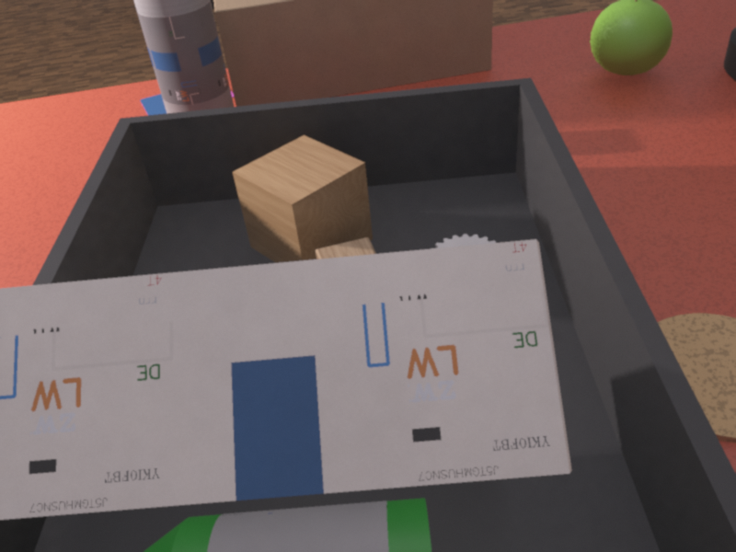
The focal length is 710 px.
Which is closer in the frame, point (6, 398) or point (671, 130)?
point (6, 398)

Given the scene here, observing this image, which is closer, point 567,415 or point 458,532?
point 458,532

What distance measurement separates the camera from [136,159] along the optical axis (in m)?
0.515

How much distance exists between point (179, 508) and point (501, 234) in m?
0.273

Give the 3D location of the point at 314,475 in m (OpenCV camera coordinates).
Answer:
(-0.015, 0.056, 0.199)

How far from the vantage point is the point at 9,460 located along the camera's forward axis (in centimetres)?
20.4

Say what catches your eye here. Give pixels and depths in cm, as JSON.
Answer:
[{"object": "block", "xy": [303, 201], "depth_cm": 43.1}, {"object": "box", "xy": [279, 381], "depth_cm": 20.6}]

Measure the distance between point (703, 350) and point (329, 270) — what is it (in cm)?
26.4

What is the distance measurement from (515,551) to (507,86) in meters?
0.321

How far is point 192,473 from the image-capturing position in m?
0.201

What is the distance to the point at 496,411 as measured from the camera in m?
0.200

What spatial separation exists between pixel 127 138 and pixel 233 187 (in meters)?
0.085

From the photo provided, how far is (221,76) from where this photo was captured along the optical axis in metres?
0.611

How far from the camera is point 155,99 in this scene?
2.349 ft

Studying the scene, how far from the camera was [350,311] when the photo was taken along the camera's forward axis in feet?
0.687

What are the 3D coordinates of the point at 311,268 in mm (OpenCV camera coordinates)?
(-17, -2, 213)

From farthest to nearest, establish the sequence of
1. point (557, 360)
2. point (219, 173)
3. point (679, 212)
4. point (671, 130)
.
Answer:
point (671, 130) → point (219, 173) → point (679, 212) → point (557, 360)

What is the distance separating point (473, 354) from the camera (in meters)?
0.205
